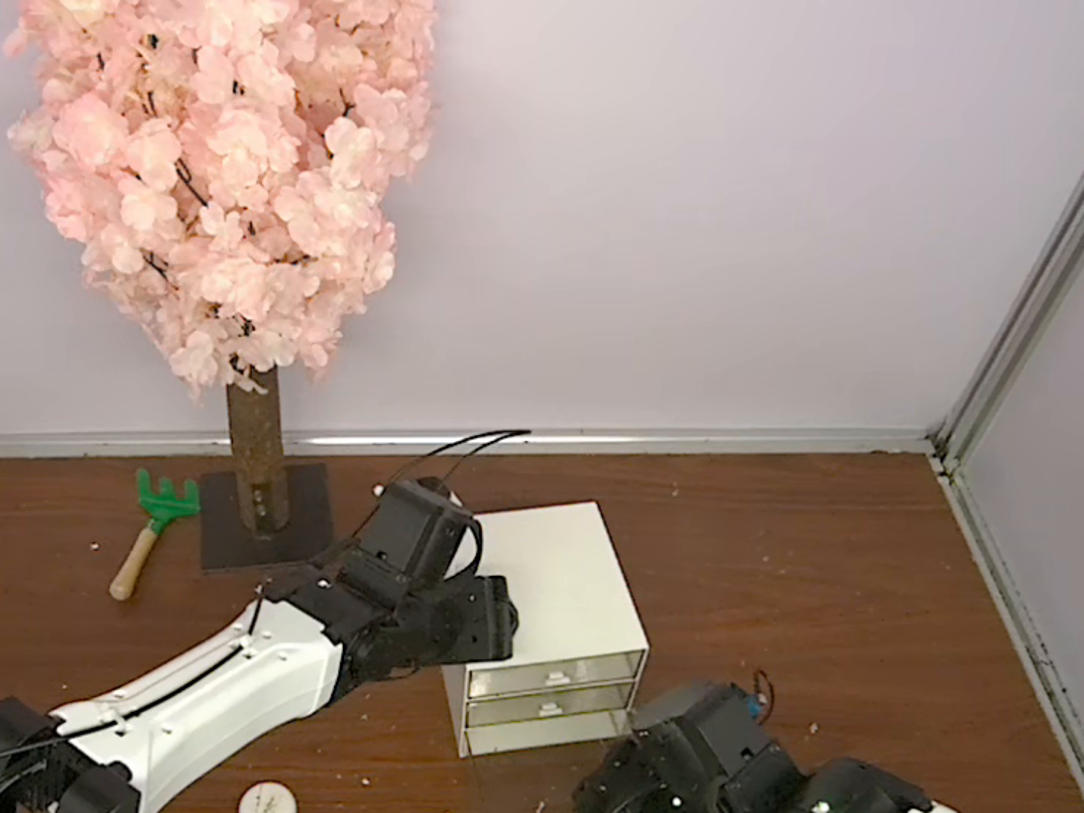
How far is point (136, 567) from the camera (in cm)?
111.4
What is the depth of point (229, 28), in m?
0.641
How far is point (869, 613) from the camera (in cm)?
108.6
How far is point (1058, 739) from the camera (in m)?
1.026
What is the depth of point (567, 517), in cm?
96.4
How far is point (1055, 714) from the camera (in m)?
1.056
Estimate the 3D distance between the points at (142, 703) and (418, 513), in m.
0.235
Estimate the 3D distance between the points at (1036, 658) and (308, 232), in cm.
88.7
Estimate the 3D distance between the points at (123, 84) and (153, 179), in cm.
6.2
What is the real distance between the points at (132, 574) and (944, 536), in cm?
87.8
